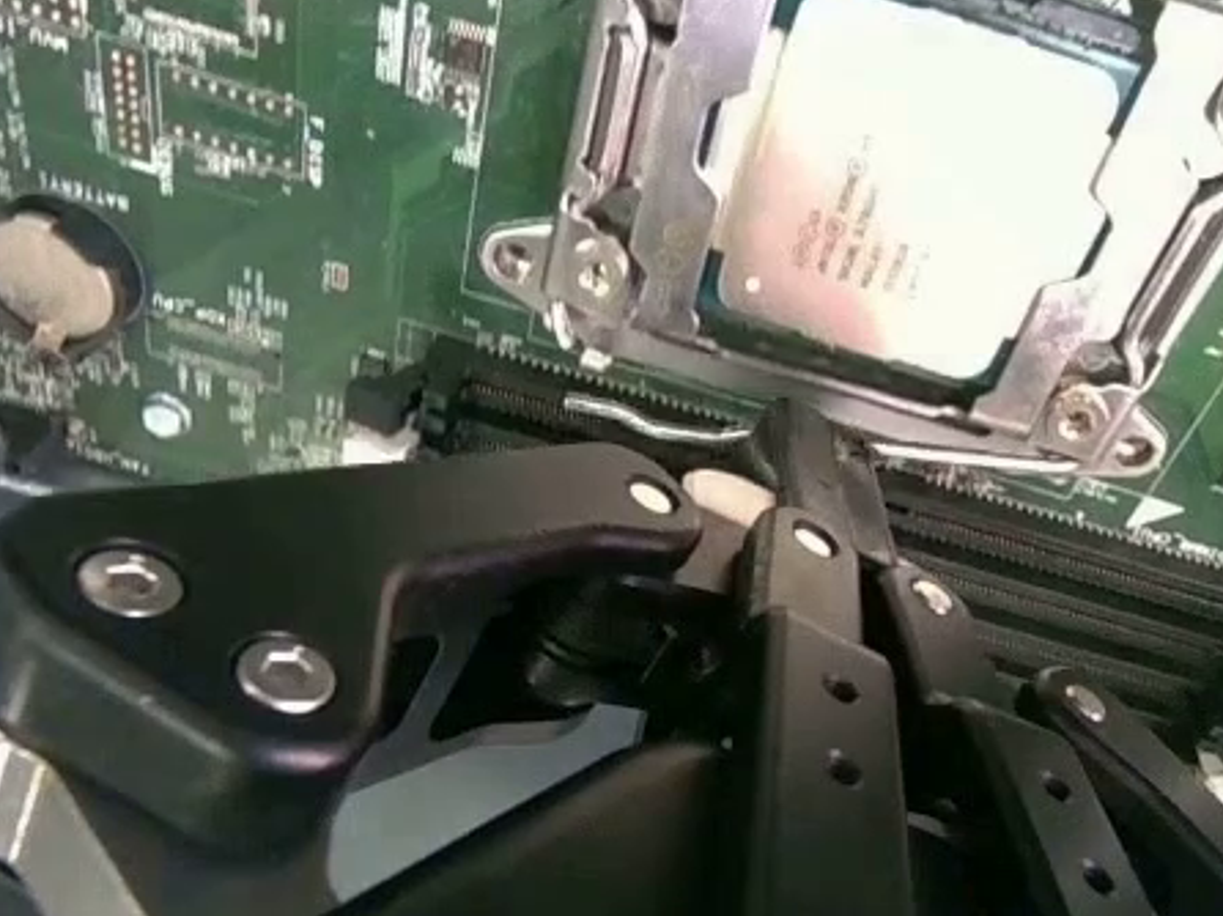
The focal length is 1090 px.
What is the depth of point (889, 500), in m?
0.17
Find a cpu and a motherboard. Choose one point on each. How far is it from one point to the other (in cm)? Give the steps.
Cpu: pixel (925, 160), depth ≈ 13.0 cm
Motherboard: pixel (187, 146), depth ≈ 14.9 cm
Gap in the image plane ≈ 9.9 cm
Depth gap = 14.9 − 13.0 = 1.9 cm
Distance = √(gap in the image plane² + depth gap²) = √(9.9² + 1.9²) = 10.1 cm
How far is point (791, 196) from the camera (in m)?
0.14
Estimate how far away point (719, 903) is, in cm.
7.1
